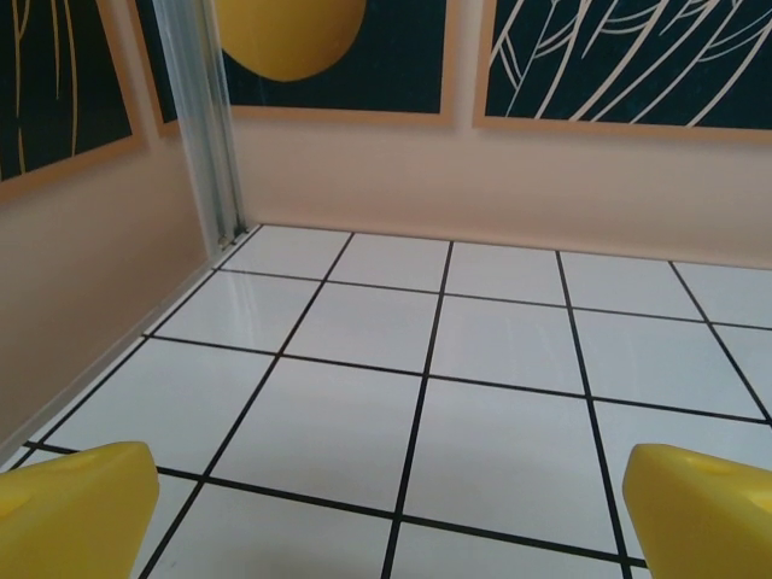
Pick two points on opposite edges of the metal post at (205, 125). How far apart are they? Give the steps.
True size ≈ 5.3 cm
Edge pixels: (180, 131), (231, 120)
Size in pixels = √((231 - 180)² + (131 - 120)²) = 52 px
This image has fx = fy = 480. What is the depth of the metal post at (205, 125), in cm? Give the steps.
Distance from the camera = focal length × true size / size in pixels = 480 × 5.3 / 52 = 48.9 cm
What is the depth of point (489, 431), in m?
0.267
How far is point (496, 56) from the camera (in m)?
0.415
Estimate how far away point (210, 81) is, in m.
0.460
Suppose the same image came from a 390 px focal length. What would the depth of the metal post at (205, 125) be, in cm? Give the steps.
Distance from the camera = focal length × true size / size in pixels = 390 × 5.3 / 52 = 39.8 cm
